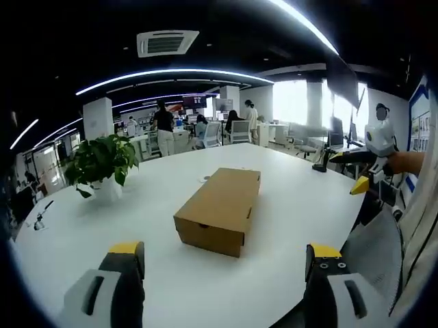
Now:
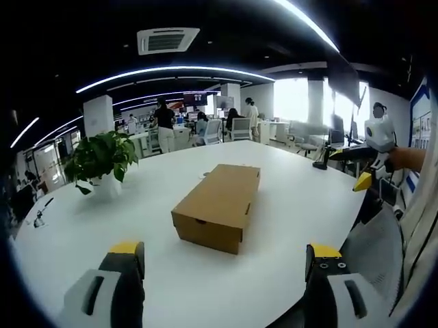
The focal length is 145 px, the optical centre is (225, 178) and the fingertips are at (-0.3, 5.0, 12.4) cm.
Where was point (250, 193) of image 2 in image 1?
[251, 196]
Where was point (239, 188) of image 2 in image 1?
[240, 192]
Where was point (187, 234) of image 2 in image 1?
[189, 238]
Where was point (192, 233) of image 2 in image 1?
[194, 237]
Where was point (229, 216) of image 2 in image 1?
[231, 220]
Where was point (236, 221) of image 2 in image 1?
[238, 225]
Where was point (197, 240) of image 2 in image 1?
[199, 244]
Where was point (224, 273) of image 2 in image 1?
[225, 276]
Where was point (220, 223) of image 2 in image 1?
[222, 227]
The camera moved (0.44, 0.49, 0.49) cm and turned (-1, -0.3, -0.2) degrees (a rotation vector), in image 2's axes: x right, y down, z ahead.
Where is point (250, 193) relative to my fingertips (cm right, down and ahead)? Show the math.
Match in image 1: (251, 196)
Lens distortion: small
Without the rotation = (251, 196) rotated by (1, 0.3, 0.2) degrees = (252, 194)
Parallax in x = 252 - 250 = 2 px, too small to triangulate
Estimated depth ≈ 35.0 cm
Right of the camera = (x - centre x) × depth / focal length = (250 - 225) × 35.0 / 145 = 6.0 cm
Down from the camera = (y - centre y) × depth / focal length = (193 - 178) × 35.0 / 145 = 3.6 cm
From the fingertips = (right, down, depth) - fingertips = (6.0, 3.6, 35.0) - (-0.3, 5.0, 12.4) = (6.3, -1.4, 22.6) cm
Between the fingers? no
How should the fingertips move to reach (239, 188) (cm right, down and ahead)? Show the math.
Match in image 1: (240, 192)
Lens distortion: small
Without the rotation = (240, 192) rotated by (1, 0.3, 0.2) degrees = (241, 190)
Parallax in x = 241 - 239 = 2 px, too small to triangulate
Estimated depth ≈ 37.4 cm
Right of the camera = (x - centre x) × depth / focal length = (239 - 225) × 37.4 / 145 = 3.6 cm
Down from the camera = (y - centre y) × depth / focal length = (188 - 178) × 37.4 / 145 = 2.6 cm
From the fingertips = (right, down, depth) - fingertips = (3.6, 2.6, 37.4) - (-0.3, 5.0, 12.4) = (3.9, -2.4, 25.0) cm
Between the fingers? no
